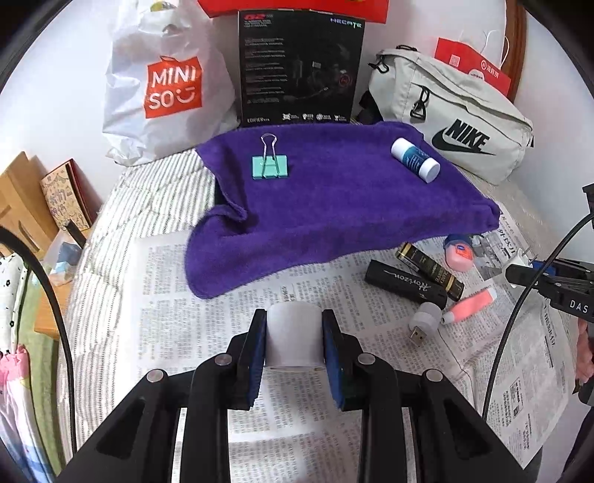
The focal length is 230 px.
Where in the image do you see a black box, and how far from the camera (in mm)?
(300,70), 290 mm

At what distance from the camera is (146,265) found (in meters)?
0.186

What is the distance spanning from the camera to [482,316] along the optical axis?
0.165 m

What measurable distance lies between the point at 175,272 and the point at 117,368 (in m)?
0.104

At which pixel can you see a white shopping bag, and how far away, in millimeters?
[156, 86], 203 millimeters

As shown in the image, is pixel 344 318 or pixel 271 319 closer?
pixel 271 319

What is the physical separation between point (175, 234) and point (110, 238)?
0.337 feet

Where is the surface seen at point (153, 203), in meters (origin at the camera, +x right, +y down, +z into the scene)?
(-0.179, -0.070, 0.246)

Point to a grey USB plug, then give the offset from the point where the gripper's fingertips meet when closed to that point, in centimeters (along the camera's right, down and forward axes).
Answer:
(423, 319), offset (9.6, 1.0, 1.4)

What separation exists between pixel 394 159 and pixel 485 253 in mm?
197

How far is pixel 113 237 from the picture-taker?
0.214 m

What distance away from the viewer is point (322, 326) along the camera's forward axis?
0.356 ft

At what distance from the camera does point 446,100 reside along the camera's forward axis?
0.869 feet

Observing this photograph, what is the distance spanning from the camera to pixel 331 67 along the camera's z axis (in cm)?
28.9

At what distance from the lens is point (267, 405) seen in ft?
0.420

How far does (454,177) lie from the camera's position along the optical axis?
261 mm

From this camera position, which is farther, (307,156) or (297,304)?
(307,156)

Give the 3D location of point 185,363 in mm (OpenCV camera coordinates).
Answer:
(-80, 77, 142)

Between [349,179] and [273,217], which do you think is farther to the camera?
[349,179]

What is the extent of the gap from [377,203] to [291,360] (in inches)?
8.18
